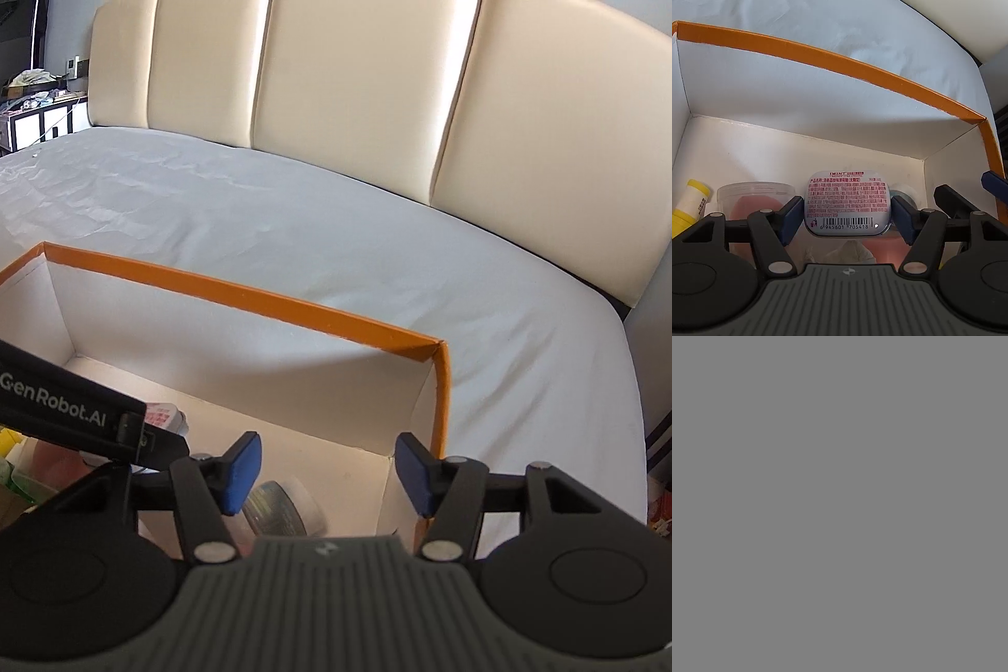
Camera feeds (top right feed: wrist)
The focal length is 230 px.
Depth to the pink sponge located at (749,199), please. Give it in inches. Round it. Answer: Roughly 6 inches.
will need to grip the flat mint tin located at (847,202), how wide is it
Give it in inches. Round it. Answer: About 2 inches across.
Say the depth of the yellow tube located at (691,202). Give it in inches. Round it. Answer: About 6 inches from the camera.
